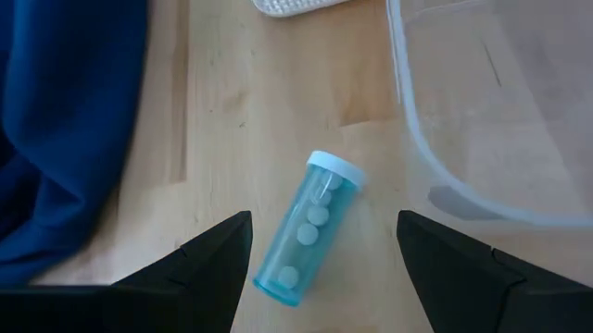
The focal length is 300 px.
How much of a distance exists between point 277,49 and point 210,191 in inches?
3.64

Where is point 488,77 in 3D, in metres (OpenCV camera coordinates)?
(0.092, -0.045, 0.144)

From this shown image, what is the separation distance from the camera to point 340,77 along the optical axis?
162 mm

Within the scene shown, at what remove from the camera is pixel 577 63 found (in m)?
0.136

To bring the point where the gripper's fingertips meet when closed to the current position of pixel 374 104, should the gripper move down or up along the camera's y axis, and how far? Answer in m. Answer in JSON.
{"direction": "up", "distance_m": 0.052}

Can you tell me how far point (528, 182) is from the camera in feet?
0.412

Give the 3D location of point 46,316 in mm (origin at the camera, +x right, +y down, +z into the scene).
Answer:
(-30, 18, 36)

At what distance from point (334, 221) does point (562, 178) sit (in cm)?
9.6

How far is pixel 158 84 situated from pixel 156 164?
5.5 cm

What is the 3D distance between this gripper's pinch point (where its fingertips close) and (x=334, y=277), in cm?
3.6

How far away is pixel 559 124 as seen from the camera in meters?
0.130

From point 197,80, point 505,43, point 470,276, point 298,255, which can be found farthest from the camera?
point 197,80

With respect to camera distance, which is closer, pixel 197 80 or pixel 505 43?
pixel 505 43

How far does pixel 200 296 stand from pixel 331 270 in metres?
0.078

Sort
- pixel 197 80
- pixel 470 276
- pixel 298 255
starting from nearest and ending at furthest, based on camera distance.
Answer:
1. pixel 470 276
2. pixel 298 255
3. pixel 197 80

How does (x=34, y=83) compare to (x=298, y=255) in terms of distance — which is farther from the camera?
(x=34, y=83)

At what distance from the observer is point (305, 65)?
170 mm

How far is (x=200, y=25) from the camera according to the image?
201 millimetres

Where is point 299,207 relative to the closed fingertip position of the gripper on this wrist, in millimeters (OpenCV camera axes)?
(-10, -3, 21)

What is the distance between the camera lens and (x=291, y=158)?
0.507ft

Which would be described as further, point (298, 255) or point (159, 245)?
point (159, 245)

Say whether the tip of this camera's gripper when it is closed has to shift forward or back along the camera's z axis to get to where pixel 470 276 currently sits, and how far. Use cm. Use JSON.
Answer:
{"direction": "back", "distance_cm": 4.2}

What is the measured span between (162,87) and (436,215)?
0.573 ft

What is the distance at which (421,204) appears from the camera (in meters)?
0.133

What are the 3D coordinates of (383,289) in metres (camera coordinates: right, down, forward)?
(0.035, 0.050, 0.126)

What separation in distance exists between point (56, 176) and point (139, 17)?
11.8cm

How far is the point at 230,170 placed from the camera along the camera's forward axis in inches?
6.31
